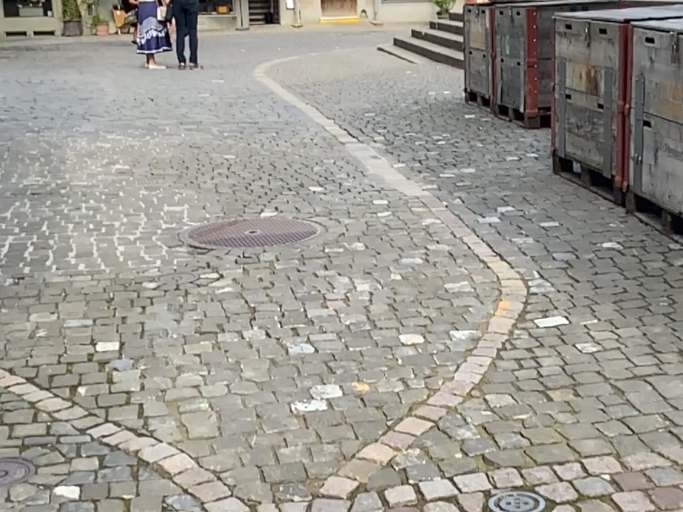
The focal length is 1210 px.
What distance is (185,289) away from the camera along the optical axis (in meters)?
4.94

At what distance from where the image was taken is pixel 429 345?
4236mm

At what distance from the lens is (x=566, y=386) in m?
3.78

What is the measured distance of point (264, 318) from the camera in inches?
180

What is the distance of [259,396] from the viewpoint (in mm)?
3819

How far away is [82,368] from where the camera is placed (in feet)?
13.4

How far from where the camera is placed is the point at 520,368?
13.0ft
